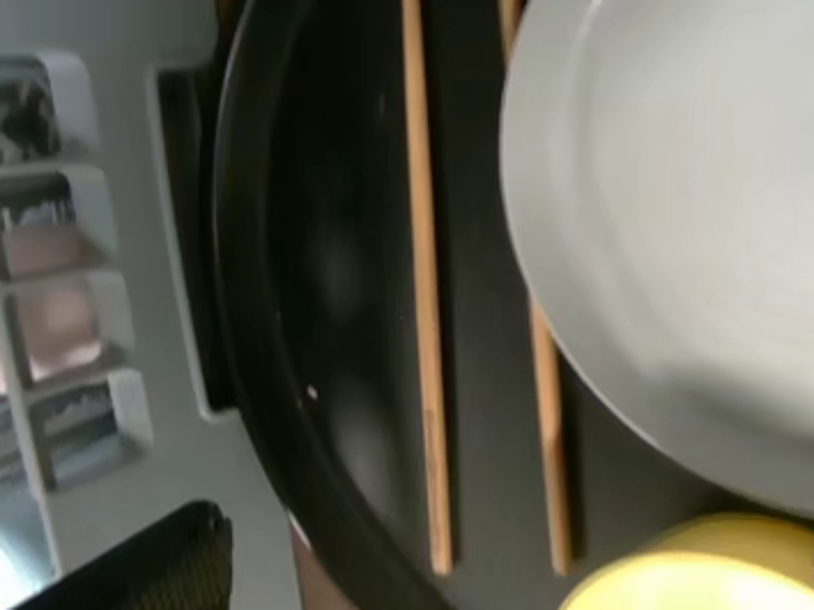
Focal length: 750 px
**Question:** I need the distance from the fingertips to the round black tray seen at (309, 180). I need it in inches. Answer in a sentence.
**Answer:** The fingertips are 9.0 inches from the round black tray seen at (309, 180).

